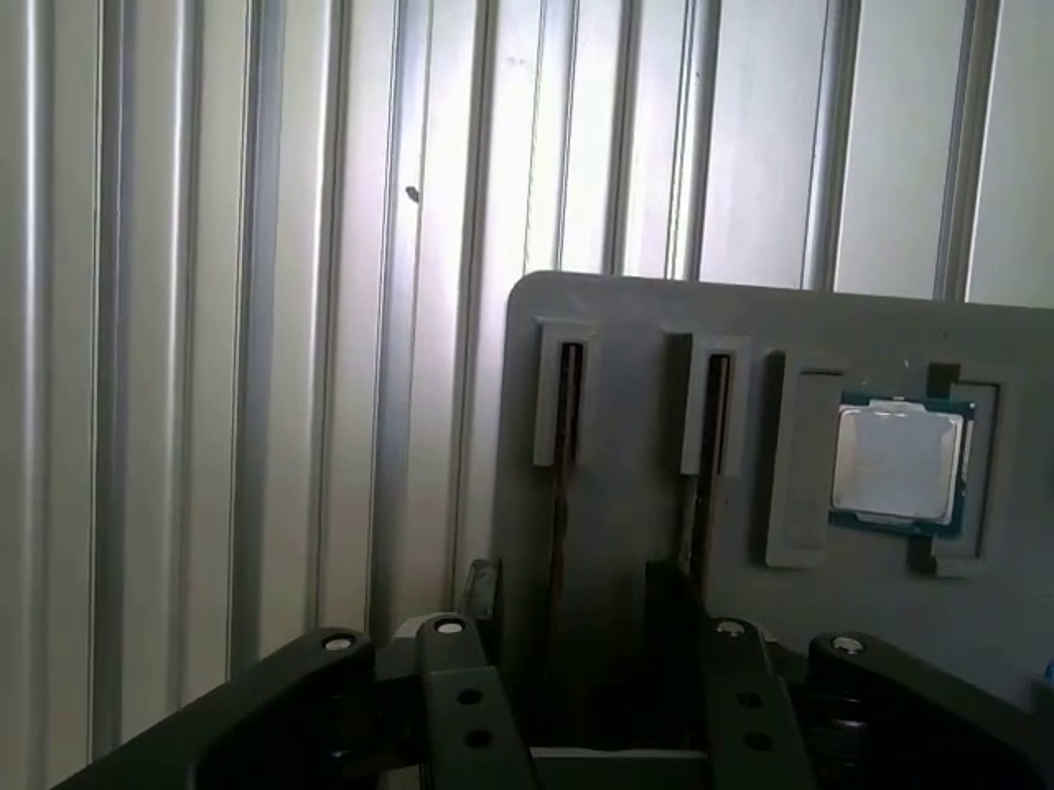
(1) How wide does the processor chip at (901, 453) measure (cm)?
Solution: I'd say 3.4 centimetres.
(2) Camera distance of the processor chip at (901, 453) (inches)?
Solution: I'd estimate 6.8 inches.
